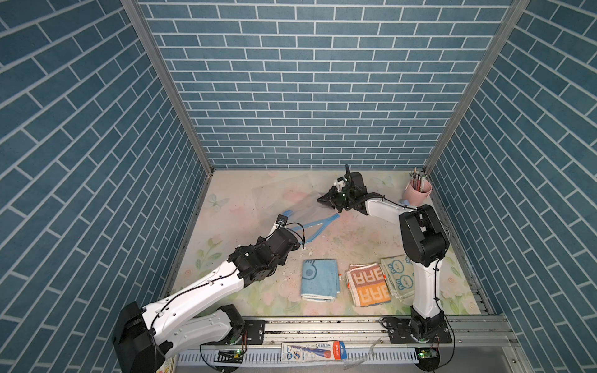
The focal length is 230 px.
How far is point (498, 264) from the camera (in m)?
0.80
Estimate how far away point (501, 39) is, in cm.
77.5
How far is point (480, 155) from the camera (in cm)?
89.2
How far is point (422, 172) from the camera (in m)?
1.27
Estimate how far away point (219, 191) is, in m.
1.14
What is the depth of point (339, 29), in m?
0.77
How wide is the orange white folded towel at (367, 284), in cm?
14.2
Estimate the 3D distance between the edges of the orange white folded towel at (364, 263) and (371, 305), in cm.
14.4
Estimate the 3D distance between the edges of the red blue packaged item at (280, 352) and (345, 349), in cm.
20.5
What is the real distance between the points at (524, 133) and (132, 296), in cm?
133.4
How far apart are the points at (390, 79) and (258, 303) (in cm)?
98.1
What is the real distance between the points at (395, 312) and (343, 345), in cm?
21.5
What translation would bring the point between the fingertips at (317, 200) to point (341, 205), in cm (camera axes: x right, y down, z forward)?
9.2, 1.8, -8.8
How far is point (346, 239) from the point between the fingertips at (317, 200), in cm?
20.9
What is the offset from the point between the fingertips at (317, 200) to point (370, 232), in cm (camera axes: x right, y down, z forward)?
23.1, 14.5, 2.0
